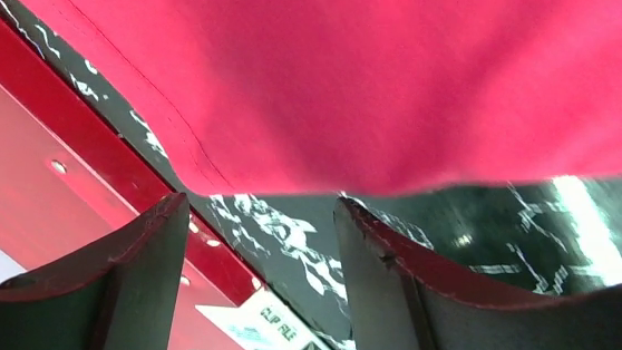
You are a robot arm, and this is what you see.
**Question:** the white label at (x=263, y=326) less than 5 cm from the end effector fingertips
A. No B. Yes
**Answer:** A

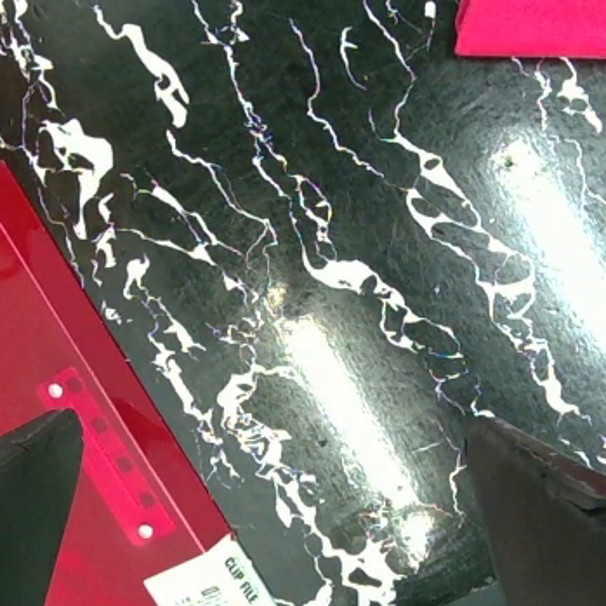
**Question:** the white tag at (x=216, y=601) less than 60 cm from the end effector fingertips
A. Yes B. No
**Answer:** A

